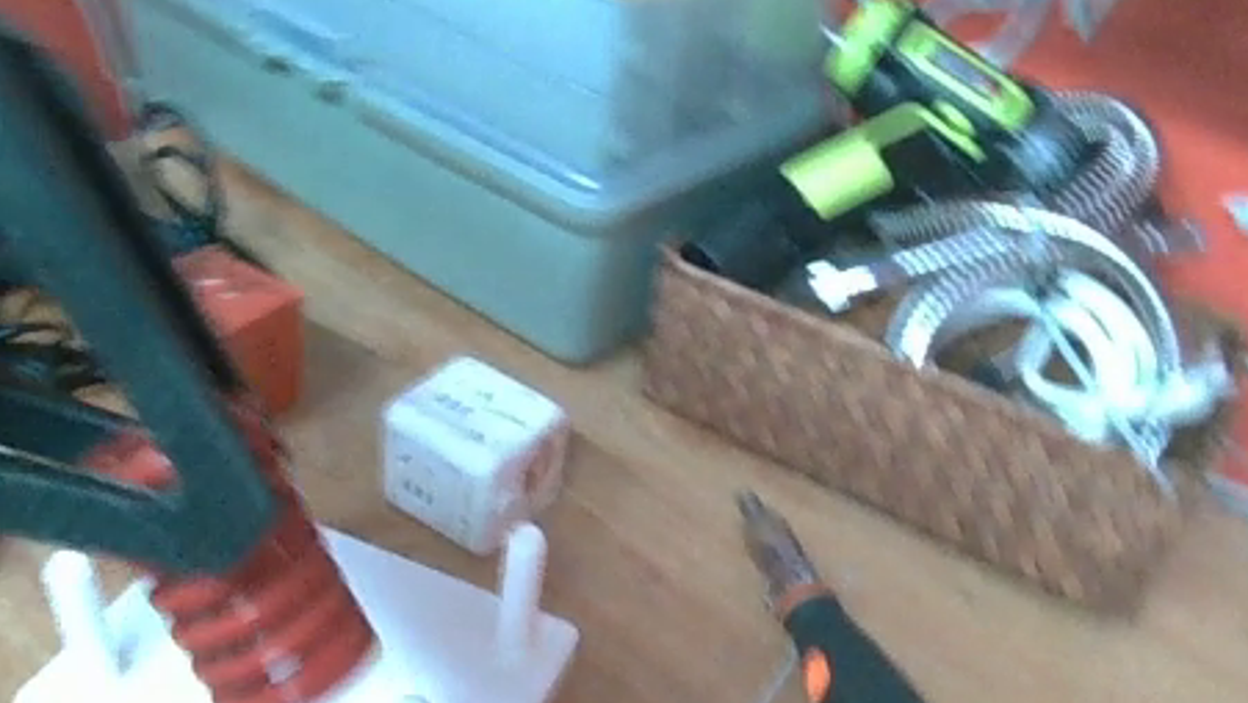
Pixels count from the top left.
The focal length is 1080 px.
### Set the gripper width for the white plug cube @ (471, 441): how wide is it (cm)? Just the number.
8.5

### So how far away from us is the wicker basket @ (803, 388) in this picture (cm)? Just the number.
50.0

